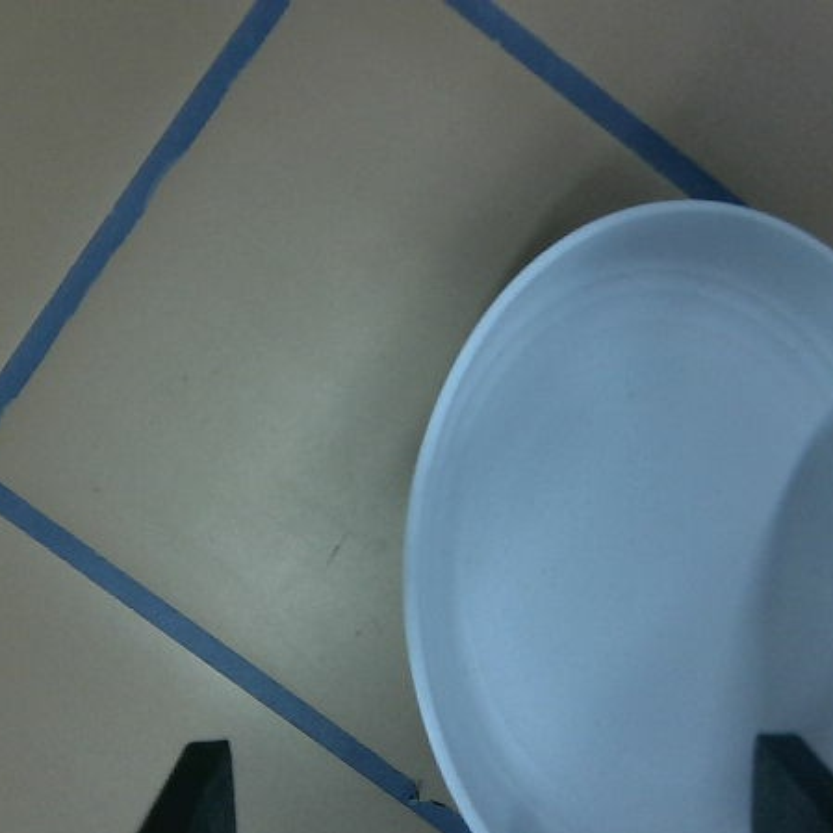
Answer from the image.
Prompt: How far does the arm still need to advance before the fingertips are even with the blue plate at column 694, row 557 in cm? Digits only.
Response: 13.4

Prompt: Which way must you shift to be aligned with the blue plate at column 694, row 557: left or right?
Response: right

